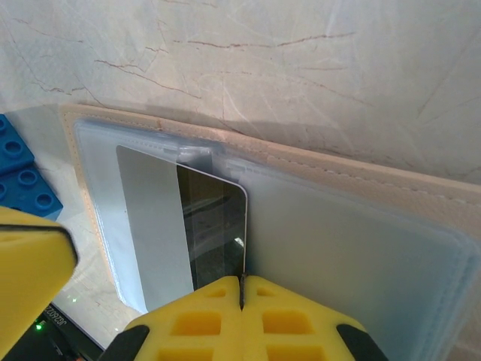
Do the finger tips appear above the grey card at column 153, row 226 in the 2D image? no
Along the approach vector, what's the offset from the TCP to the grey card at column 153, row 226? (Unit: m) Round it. approx. 0.03 meters
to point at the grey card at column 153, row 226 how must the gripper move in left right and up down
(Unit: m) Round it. left by 0.04 meters, up by 0.00 meters
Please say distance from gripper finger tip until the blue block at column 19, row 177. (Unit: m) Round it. approx. 0.15 meters
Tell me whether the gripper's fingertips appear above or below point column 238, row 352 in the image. above
